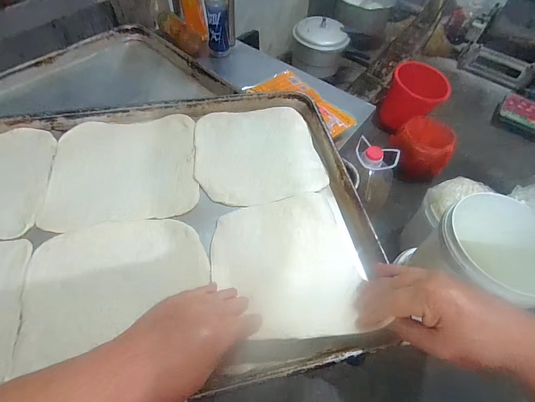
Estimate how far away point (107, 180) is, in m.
0.43
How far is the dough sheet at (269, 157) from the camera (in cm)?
46.0
